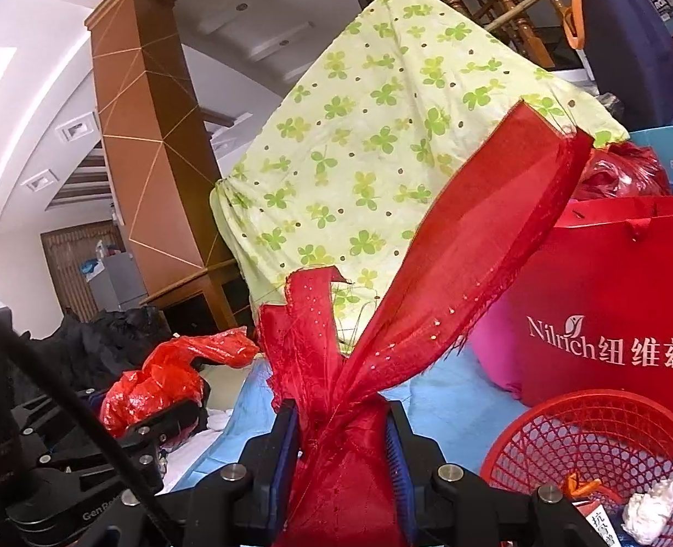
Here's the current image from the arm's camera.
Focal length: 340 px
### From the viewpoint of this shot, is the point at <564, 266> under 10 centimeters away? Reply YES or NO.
NO

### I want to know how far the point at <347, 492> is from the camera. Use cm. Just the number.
9.1

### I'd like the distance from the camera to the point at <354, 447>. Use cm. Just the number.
10.3

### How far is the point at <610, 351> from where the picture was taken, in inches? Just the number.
11.3

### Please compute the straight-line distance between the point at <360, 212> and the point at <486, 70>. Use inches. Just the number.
26.4

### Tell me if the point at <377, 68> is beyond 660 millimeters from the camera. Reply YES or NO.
YES

